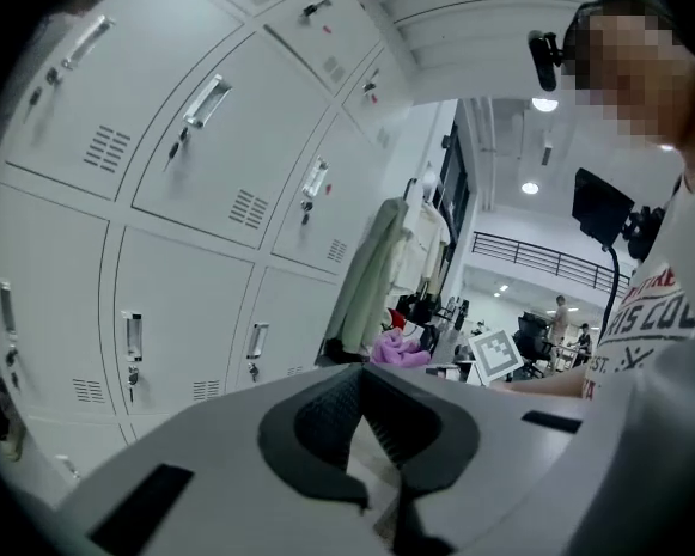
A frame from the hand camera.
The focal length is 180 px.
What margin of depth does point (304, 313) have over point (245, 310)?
Roughly 148 millimeters
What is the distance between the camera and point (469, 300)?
Roughly 6290 millimeters
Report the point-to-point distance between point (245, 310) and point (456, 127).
Roughly 5376 millimeters
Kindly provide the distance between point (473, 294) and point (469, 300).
Roughly 287 millimeters
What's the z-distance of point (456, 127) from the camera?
Roughly 3111 millimeters
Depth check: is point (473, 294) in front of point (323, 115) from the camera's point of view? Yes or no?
No
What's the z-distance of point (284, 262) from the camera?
Roughly 449 millimeters
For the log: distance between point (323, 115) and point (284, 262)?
Roughly 402 millimeters
